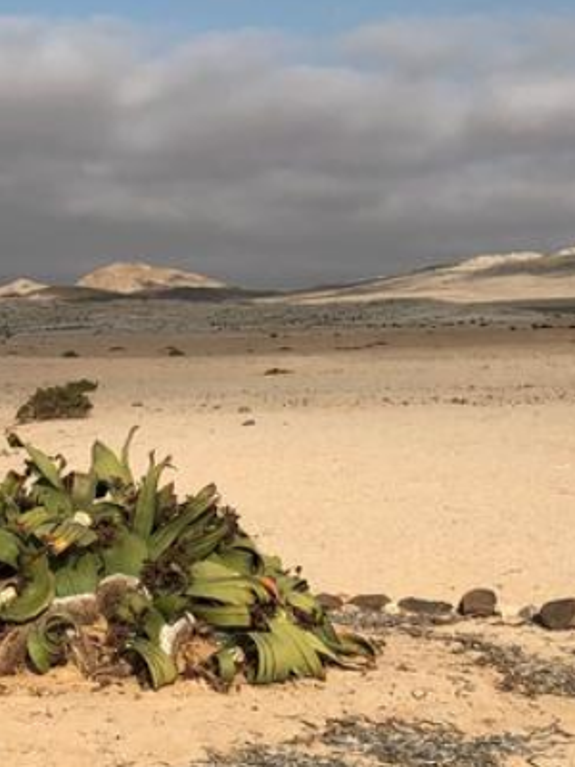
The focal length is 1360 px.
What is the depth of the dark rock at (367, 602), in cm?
835.9
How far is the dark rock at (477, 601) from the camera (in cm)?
811.7
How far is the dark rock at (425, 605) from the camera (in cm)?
825.0
